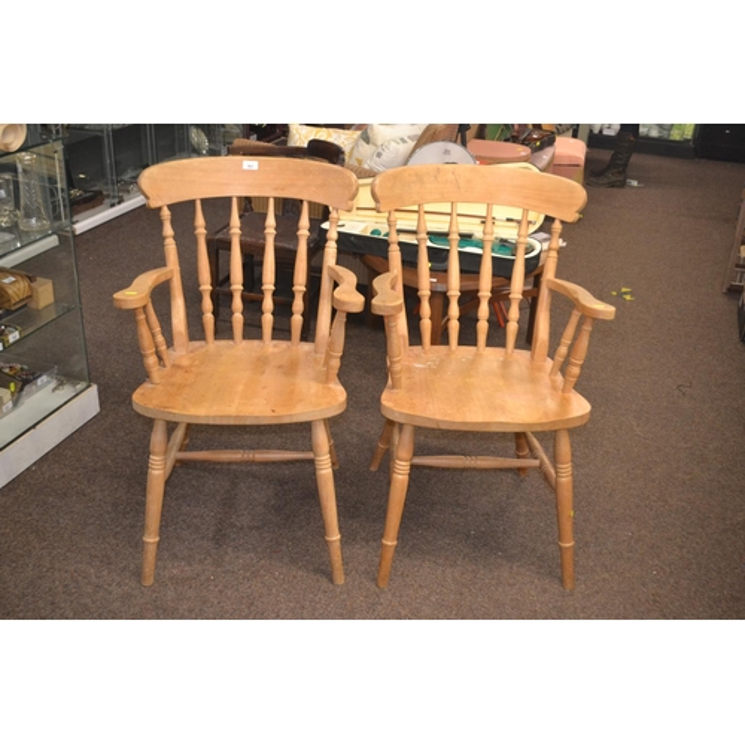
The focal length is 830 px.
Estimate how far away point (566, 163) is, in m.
5.852
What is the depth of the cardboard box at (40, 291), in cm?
269.5
